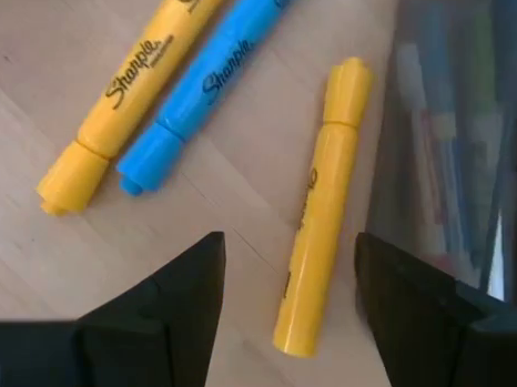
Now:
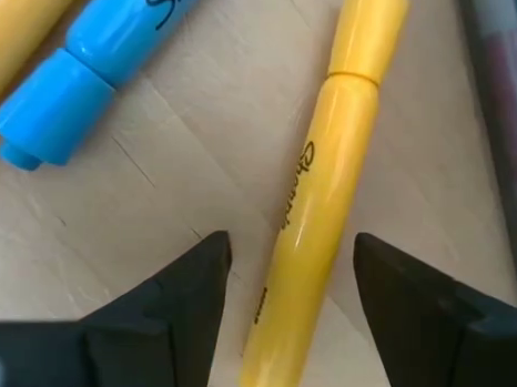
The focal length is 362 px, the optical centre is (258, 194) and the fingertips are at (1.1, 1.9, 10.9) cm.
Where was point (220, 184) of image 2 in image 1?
[254, 201]
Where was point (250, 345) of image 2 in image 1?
[281, 313]
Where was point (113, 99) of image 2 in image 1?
[183, 149]
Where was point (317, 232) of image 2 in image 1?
[323, 231]
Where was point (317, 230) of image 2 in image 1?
[323, 229]
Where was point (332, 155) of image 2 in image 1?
[328, 177]
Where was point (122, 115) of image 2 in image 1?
[189, 159]
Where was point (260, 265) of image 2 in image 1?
[285, 256]
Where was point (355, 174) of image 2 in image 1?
[344, 190]
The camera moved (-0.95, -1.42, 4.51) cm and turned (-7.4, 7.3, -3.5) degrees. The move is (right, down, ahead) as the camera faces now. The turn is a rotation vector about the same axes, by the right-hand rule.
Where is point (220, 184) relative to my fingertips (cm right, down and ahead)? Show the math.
In image 1: (254, 201)
Lens distortion: small
With the camera's turn undone = (254, 201) rotated by (7.4, -7.3, 3.5) degrees = (208, 152)
Parallax in y = 152 − 184 = -32 px
Pixels from centre = 152 − 194 = -42 px
Depth = (focal length × move down − pixels from centre × move ahead) ÷ parallax = (362 × (-1.42) − (-42) × 4.51) ÷ (-32) = (-514.04 − (-189.42)) ÷ (-32) = -324.62 ÷ (-32) = 10.1 cm
Right of the camera = (x − centre x) × depth ÷ focal length = (220 − 258) × 10.1 ÷ 362 = -1.1 cm
Down from the camera = (y − centre y) × depth ÷ focal length = (184 − 194) × 10.1 ÷ 362 = -0.3 cm
Offset = (right, down, depth) − fingertips = (-1.1, -0.3, 10.1) − (1.1, 1.9, 10.9) = (-2.2, -2.2, -0.8) cm
Would the fingertips close on that exact spot? no
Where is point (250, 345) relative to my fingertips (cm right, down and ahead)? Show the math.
In image 1: (281, 313)
Lens distortion: small
With the camera's turn undone = (281, 313) rotated by (7.4, -7.3, 3.5) degrees = (229, 263)
Parallax in y = 263 − 345 = -82 px
Pixels from centre = 263 − 194 = 69 px
Depth = (focal length × move down − pixels from centre × move ahead) ÷ parallax = (362 × (-1.42) − 69 × 4.51) ÷ (-82) = (-514.04 − 311.19) ÷ (-82) = -825.23 ÷ (-82) = 10.1 cm
Right of the camera = (x − centre x) × depth ÷ focal length = (250 − 258) × 10.1 ÷ 362 = -0.2 cm
Down from the camera = (y − centre y) × depth ÷ focal length = (345 − 194) × 10.1 ÷ 362 = 4.2 cm
Offset = (right, down, depth) − fingertips = (-0.2, 4.2, 10.1) − (1.1, 1.9, 10.9) = (-1.3, 2.3, -0.8) cm
Would the fingertips close on that exact spot? no
